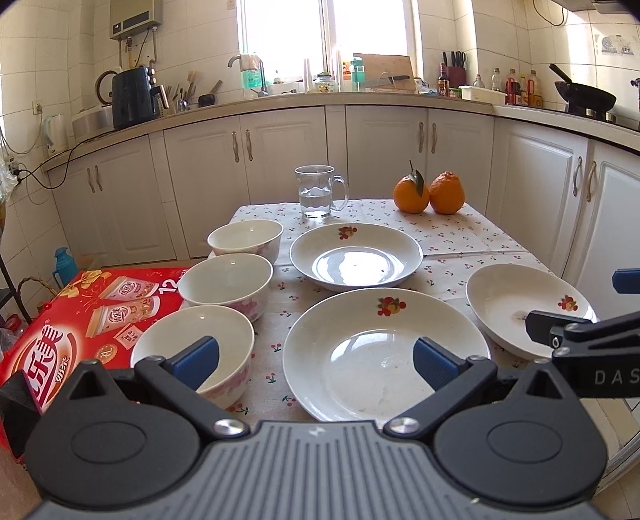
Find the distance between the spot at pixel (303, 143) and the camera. Approx. 121.5 centimeters
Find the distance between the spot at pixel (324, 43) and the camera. Approx. 142.1 centimeters
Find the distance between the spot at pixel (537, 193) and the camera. Approx. 94.7 centimeters
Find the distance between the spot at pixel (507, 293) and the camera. Approx. 32.9 centimeters
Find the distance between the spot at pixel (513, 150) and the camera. Approx. 106.0 centimeters
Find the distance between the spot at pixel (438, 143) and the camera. Approx. 121.5 centimeters
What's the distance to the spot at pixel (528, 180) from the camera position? Approx. 99.6 centimeters
